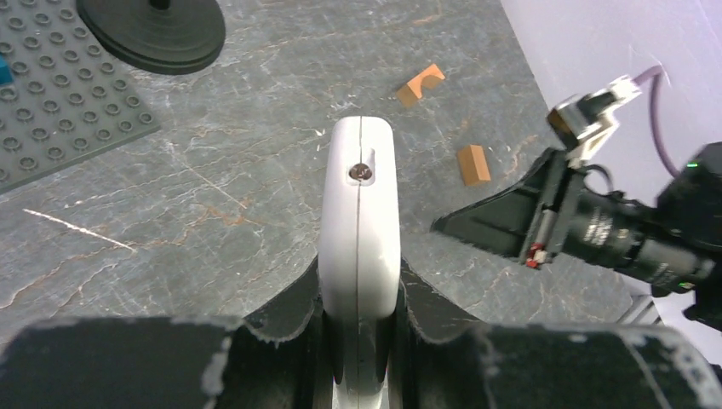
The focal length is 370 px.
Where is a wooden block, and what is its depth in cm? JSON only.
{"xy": [472, 159], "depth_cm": 48.0}
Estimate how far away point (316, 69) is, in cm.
41.2
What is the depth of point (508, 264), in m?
0.488
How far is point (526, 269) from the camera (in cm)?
50.6
